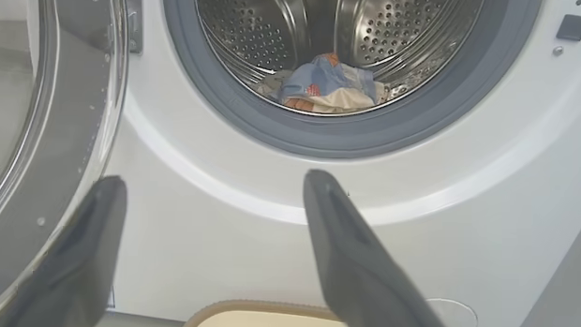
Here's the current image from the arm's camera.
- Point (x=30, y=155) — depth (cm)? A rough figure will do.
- About 30 cm.
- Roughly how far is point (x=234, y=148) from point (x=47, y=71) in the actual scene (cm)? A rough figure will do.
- About 24 cm.
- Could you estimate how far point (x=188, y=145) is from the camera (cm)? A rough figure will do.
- About 49 cm.
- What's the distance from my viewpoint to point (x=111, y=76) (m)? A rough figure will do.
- About 0.27 m.
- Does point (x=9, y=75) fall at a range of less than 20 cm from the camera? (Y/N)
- N.
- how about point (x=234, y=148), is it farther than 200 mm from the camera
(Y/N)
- Y.
